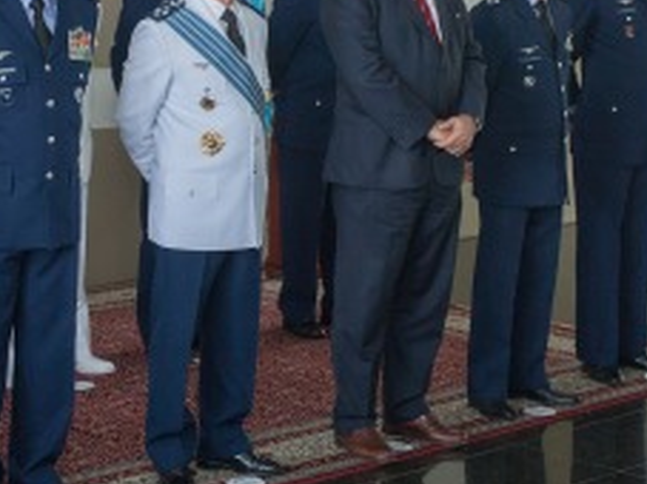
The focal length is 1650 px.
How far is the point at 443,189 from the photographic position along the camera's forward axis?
468 centimetres

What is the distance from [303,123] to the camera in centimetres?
629

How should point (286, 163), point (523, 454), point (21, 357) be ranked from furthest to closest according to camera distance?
point (286, 163), point (523, 454), point (21, 357)

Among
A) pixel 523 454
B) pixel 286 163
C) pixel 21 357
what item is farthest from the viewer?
pixel 286 163

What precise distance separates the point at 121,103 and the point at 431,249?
1.02 metres

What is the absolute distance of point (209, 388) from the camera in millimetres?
4510

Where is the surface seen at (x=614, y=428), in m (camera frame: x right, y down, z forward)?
(0.89, 0.57, 5.21)

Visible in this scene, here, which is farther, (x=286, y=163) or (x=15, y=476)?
(x=286, y=163)

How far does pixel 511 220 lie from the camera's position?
5126 mm

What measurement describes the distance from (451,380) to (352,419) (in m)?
1.03

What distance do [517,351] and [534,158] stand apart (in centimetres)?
70

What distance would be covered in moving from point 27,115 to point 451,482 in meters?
1.59

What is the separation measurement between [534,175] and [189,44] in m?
1.36

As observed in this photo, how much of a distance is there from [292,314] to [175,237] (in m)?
2.30

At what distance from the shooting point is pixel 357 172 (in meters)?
4.56

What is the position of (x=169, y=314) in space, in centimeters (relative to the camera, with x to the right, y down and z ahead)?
(-40, 19, 427)

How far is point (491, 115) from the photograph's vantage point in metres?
5.09

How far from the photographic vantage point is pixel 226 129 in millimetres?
4229

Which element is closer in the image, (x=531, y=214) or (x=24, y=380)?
(x=24, y=380)

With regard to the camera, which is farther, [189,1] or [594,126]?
[594,126]

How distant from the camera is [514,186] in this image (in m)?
5.08

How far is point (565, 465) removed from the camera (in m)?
4.80

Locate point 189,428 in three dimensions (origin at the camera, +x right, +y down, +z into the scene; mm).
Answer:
(-358, 496, 4421)
